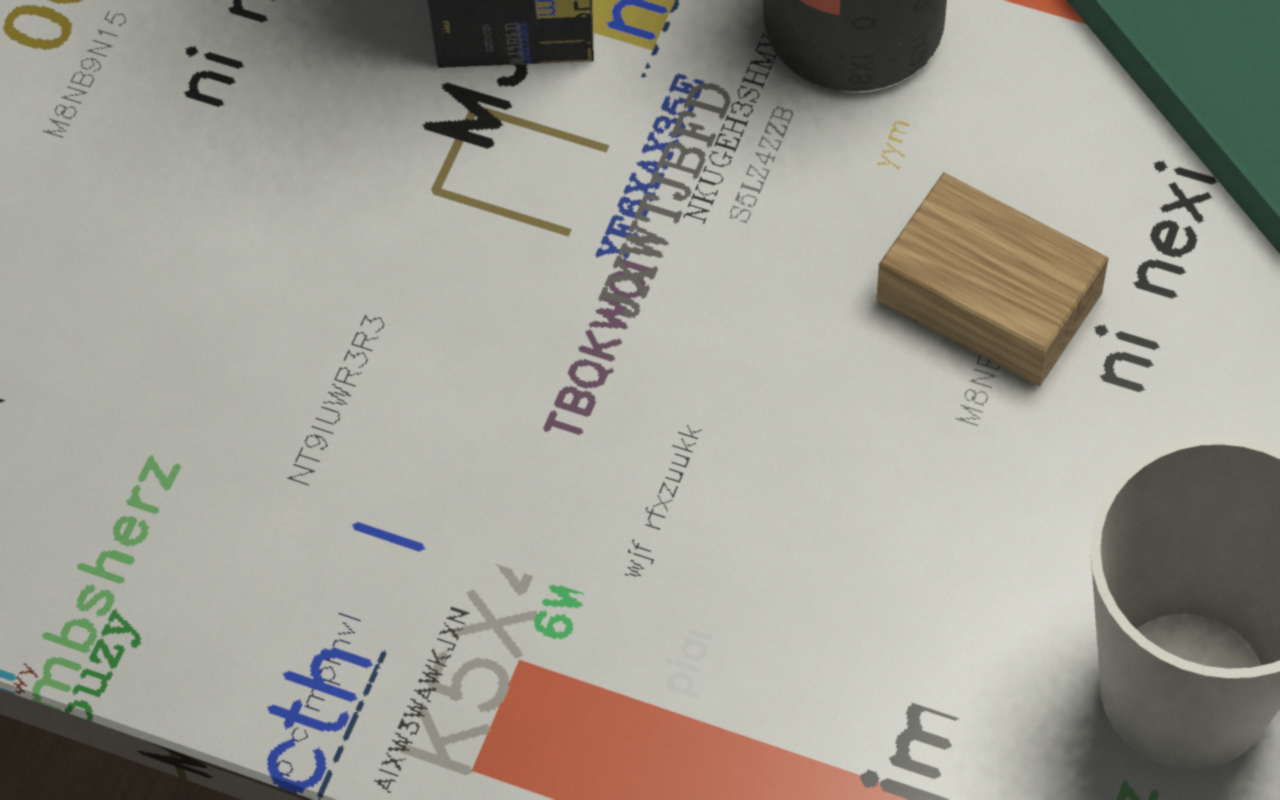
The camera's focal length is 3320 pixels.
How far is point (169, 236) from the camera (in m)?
1.178
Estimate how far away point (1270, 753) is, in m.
1.072
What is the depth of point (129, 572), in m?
1.116
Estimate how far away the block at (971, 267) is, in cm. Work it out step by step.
Physical span ≈ 6.9 cm
Edges: (902, 230), (1080, 325)
Apparent span = √((1080 − 902)² + (325 − 230)²) = 202 px
Distance = focal length × physical span / apparent span = 3320 × 6.9 / 202 = 113.4 cm
